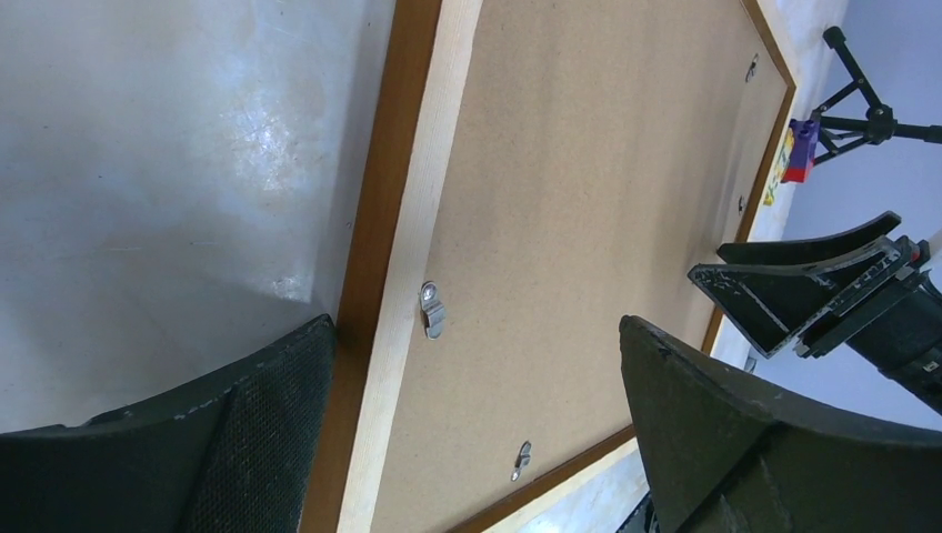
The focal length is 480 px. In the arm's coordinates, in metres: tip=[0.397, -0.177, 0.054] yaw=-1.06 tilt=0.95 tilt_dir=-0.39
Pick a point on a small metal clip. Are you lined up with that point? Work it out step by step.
Small metal clip: at (433, 308)
Where the gripper would land, going straight down: (420, 304)
Gap right in the image ≈ 0.007 m
Gap up in the image ≈ -0.004 m
Image right, in the arm's axes = (cos(yaw), sin(yaw)) = (cos(-1.06), sin(-1.06)) = (0.489, -0.872)
Image up, in the arm's axes = (-sin(yaw), cos(yaw)) = (0.872, 0.489)
Move = gap right × image right + gap up × image up = 0.007 × (0.489, -0.872) + (-0.004) × (0.872, 0.489) = (0.000, -0.008) m
New position = tip + move = (0.397, -0.177) + (0.000, -0.008) = (0.397, -0.185) m
Length of the move = √(0.000² + (-0.008)²) = 0.008 m
Lined up (within 0.02 m)? 0.008 < 0.02, so yes
